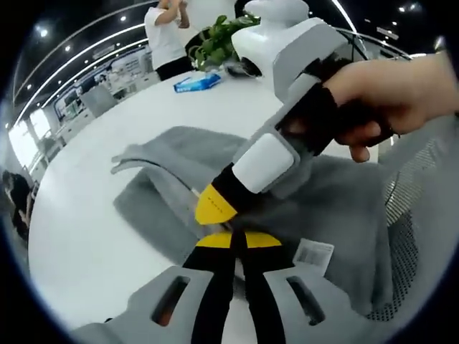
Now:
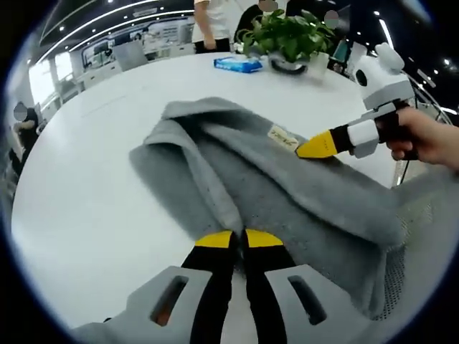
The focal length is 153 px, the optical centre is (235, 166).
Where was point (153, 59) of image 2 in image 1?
[122, 98]
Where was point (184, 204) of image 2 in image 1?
[165, 238]
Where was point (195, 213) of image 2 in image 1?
[176, 245]
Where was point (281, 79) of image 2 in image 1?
[240, 84]
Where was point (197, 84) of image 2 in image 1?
[161, 115]
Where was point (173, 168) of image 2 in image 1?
[149, 207]
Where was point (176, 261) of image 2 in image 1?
hidden
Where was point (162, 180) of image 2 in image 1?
[143, 220]
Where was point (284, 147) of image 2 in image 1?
hidden
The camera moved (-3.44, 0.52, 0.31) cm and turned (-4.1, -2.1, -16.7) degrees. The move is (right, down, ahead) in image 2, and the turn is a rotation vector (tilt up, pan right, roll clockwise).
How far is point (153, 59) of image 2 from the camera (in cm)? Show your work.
Same point in image 1: (122, 98)
Lens distortion: too large to triangulate
Depth by eye ~ 198.6 cm
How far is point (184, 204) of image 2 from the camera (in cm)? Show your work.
Same point in image 1: (165, 238)
Lens distortion: too large to triangulate
Depth by eye ~ 13.2 cm
